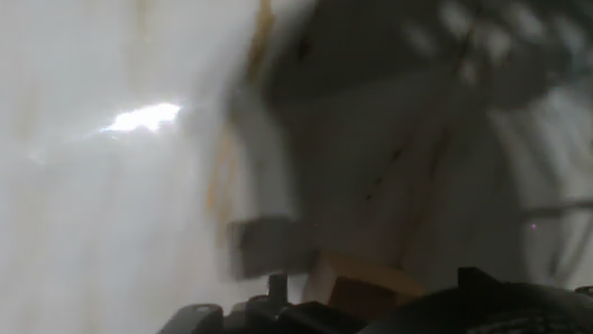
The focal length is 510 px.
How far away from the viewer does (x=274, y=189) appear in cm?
26.8

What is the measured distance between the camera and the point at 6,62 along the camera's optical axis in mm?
244

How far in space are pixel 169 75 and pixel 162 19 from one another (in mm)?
28

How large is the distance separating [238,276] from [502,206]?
15.1cm

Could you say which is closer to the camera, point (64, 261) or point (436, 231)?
point (64, 261)

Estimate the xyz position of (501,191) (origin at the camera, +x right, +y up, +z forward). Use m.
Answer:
(0.114, -0.014, 0.286)

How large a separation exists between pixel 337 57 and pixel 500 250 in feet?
0.463

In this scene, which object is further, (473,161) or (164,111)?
(473,161)

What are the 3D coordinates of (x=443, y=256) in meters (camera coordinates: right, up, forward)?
(0.081, -0.050, 0.285)

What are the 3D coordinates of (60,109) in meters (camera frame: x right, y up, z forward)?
(-0.117, 0.028, 0.250)

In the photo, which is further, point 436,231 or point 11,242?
point 436,231

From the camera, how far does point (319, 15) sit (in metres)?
0.263

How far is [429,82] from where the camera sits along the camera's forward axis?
0.901 ft

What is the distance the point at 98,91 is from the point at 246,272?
12.0cm

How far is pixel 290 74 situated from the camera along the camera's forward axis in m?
0.264

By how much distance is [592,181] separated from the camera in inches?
11.52

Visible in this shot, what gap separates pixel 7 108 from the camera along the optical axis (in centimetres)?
24.6

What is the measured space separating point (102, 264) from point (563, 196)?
254 mm

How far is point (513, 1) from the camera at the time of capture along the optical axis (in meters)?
0.277

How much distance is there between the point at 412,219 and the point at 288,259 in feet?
0.235

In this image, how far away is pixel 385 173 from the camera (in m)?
0.276
